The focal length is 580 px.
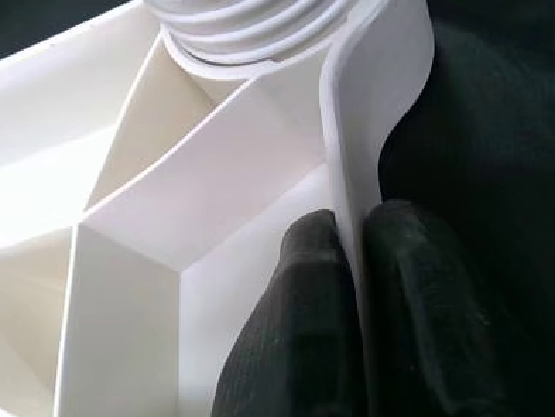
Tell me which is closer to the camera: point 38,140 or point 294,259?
point 294,259

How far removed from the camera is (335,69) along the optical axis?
101 mm

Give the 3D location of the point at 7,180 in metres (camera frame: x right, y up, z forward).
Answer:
(-0.099, 0.011, 0.218)

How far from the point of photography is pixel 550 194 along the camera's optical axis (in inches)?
4.65

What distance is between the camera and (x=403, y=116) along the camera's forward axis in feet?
0.461

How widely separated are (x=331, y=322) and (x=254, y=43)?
0.068 meters

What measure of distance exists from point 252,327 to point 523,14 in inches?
4.38

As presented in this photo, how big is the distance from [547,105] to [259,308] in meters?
0.089

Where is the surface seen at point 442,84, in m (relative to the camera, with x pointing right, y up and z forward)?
(0.041, 0.031, 0.139)

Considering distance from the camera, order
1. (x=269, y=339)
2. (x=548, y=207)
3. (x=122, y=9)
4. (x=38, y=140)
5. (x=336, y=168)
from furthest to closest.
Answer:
(x=38, y=140) → (x=122, y=9) → (x=548, y=207) → (x=336, y=168) → (x=269, y=339)

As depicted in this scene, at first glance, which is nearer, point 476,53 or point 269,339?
point 269,339

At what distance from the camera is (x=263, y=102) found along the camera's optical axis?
125 mm

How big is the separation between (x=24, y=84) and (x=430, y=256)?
14.7 centimetres

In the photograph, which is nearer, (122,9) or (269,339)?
(269,339)

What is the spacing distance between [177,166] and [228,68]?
0.085 ft

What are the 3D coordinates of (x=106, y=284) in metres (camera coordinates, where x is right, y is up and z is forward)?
(-0.041, -0.018, 0.142)

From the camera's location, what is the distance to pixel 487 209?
12.2cm

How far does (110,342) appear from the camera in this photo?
137 mm

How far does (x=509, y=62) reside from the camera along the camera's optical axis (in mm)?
134

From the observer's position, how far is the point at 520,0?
0.456ft

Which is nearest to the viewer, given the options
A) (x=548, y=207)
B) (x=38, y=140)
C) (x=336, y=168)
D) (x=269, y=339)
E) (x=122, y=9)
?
(x=269, y=339)

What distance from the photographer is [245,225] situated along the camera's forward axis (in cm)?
15.8

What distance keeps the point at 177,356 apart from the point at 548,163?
0.101 m
